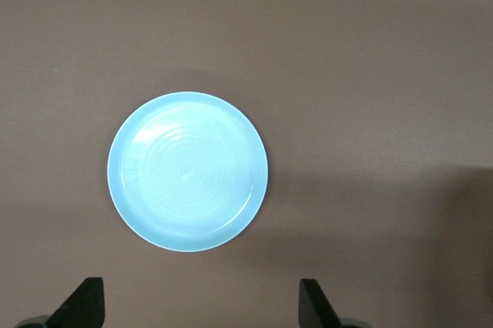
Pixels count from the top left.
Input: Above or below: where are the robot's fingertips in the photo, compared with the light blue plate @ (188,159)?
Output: Below.
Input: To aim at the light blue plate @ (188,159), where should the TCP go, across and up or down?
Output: Left 1.2 inches; up 2.2 inches.
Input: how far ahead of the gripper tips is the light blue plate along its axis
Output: Roughly 9.3 inches.
